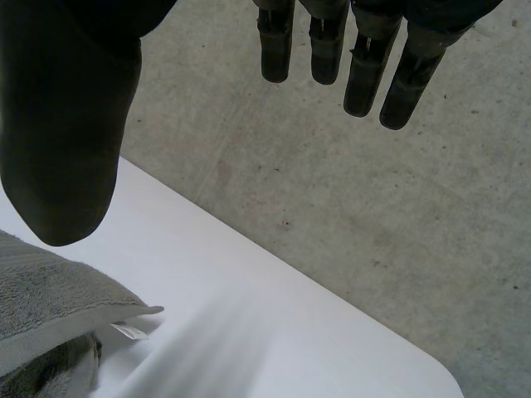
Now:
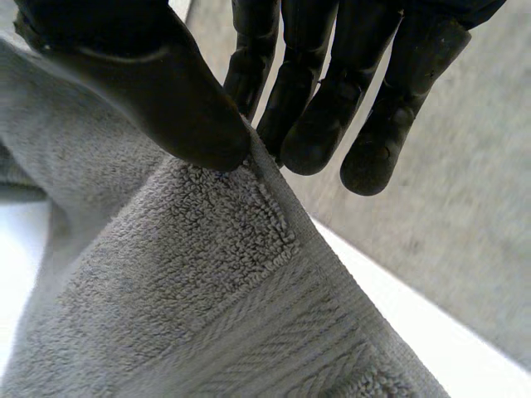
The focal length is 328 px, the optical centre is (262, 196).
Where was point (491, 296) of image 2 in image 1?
[343, 260]
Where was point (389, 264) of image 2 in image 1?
[266, 242]
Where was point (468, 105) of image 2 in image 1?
[324, 105]
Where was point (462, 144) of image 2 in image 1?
[320, 137]
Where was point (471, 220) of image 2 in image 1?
[328, 200]
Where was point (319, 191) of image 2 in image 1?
[201, 179]
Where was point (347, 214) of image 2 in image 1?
[227, 199]
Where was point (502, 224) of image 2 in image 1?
[349, 202]
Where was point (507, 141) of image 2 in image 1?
[352, 135]
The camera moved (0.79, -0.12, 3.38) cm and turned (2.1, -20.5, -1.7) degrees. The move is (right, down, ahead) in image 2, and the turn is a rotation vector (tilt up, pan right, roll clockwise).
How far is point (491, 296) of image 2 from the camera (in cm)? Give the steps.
Same point in image 1: (343, 260)
Lens distortion: small
With the camera's turn undone = (343, 260) rotated by (-2.1, 20.5, 1.7) degrees = (485, 290)
Disparity in x = 485 - 491 = -6 px, too small to triangulate
Depth ≈ 54.7 cm
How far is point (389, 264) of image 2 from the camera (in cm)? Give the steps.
Same point in image 1: (266, 242)
Lens distortion: small
With the camera's turn undone = (266, 242) rotated by (-2.1, 20.5, 1.7) degrees = (388, 260)
Disparity in y = 260 - 264 = -4 px, too small to triangulate
Depth ≈ 64.3 cm
